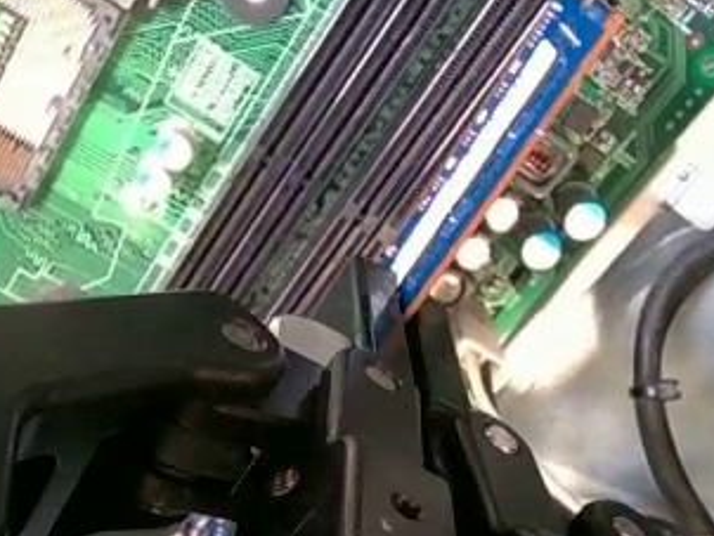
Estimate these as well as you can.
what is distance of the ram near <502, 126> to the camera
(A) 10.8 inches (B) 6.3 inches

(B) 6.3 inches

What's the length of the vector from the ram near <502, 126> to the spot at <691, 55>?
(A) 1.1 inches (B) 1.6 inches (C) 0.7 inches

(B) 1.6 inches

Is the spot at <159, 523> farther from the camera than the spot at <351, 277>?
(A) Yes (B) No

(B) No

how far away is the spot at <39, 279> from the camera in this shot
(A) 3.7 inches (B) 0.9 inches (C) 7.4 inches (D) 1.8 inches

(C) 7.4 inches

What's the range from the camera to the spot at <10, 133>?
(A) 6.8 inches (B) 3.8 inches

(A) 6.8 inches

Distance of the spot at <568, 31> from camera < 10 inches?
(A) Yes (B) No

(A) Yes

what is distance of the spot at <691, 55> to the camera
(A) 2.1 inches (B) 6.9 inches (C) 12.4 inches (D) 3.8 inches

(B) 6.9 inches

